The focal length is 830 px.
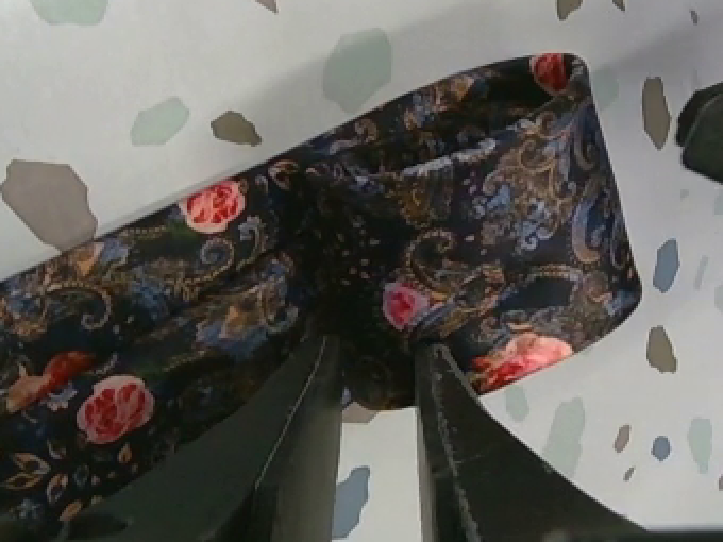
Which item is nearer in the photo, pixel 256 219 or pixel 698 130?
pixel 698 130

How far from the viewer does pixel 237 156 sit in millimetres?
158

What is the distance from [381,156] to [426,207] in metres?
0.030

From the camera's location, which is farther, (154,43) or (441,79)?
(441,79)

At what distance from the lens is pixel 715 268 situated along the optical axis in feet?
0.837

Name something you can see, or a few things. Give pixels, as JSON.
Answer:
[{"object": "tie", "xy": [135, 345]}]

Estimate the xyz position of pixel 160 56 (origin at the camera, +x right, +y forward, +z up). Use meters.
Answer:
(-0.035, 0.147, 0.038)

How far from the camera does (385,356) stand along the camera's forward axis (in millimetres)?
151

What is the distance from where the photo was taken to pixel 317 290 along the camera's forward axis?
0.159 m

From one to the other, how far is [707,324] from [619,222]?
0.118 metres

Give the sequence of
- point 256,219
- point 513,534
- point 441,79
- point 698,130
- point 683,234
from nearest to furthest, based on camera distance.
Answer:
point 513,534
point 698,130
point 256,219
point 441,79
point 683,234

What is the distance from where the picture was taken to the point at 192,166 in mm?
154

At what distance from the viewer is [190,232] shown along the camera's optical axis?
0.494 ft

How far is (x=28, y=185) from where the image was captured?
139mm

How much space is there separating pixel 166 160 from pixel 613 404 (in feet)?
0.486

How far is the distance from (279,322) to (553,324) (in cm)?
5.1

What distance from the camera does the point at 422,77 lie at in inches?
7.08

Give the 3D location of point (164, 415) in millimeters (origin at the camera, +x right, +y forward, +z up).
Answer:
(-33, 144, -24)
